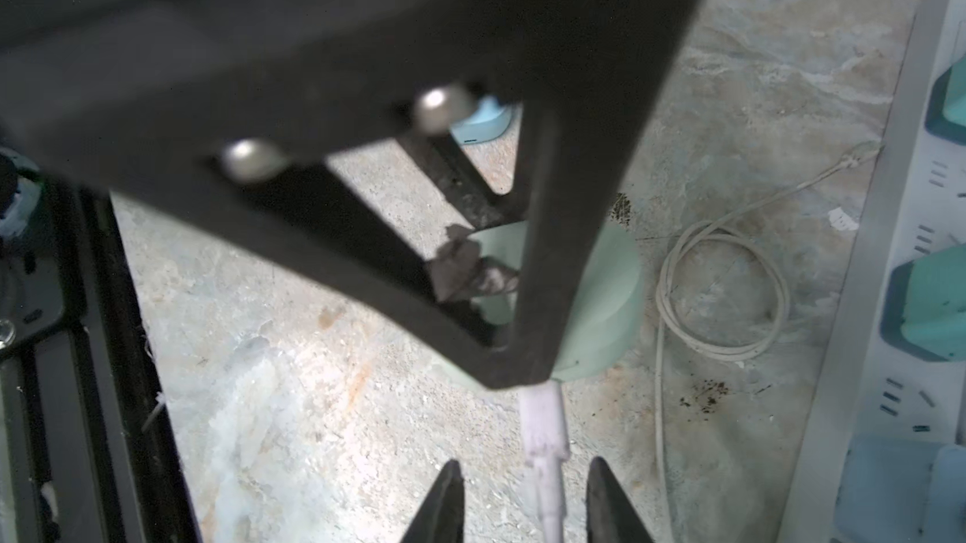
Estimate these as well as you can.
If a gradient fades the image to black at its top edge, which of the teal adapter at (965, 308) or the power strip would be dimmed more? the teal adapter
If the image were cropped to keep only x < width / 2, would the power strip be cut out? yes
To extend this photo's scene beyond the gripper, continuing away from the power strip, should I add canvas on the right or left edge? left
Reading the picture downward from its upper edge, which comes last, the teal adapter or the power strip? the power strip
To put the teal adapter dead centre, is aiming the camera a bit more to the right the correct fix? yes
